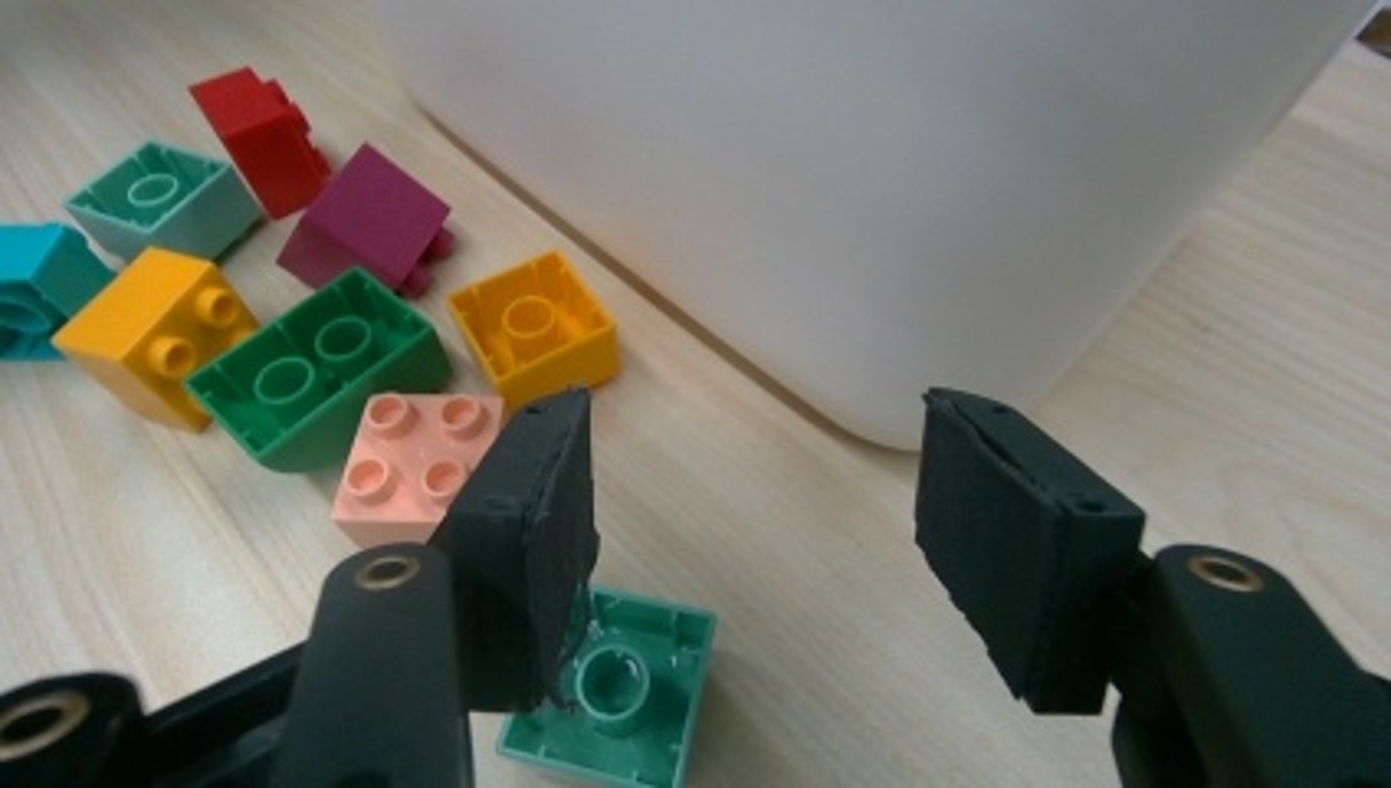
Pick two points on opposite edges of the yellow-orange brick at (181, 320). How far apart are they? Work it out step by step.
Actual size ≈ 3.7 cm
Edges: (119, 395), (222, 272)
Size in the image = sqrt((222 - 119)^2 + (395 - 272)^2) = 160 px
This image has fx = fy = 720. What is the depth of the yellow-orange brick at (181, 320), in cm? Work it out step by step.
Depth = focal length * actual size / size in the image = 720 * 3.7 / 160 = 16.6 cm
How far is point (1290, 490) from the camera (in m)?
0.172
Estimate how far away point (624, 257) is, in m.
0.193
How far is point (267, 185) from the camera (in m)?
0.216
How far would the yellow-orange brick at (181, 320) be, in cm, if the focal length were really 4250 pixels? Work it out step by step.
Depth = focal length * actual size / size in the image = 4250 * 3.7 / 160 = 98.3 cm
